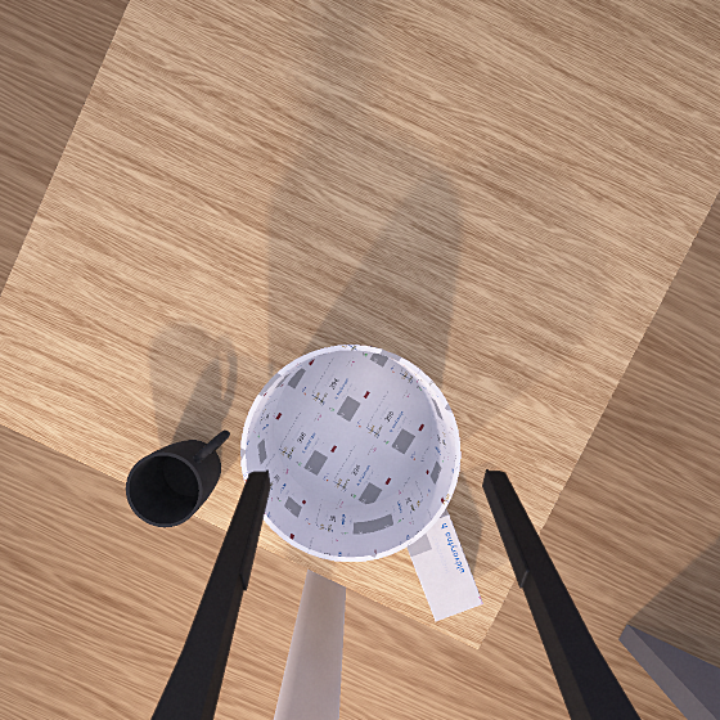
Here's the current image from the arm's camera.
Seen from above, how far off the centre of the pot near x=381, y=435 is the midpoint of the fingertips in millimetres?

57

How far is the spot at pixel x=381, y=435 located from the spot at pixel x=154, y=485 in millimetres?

273

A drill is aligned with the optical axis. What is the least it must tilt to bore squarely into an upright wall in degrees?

87

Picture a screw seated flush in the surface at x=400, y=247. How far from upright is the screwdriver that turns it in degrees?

0

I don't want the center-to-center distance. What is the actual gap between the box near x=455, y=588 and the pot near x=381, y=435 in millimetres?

21

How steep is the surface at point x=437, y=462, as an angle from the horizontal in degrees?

89

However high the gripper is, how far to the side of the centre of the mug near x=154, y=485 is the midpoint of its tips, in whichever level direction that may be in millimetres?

238

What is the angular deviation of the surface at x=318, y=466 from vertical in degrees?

90

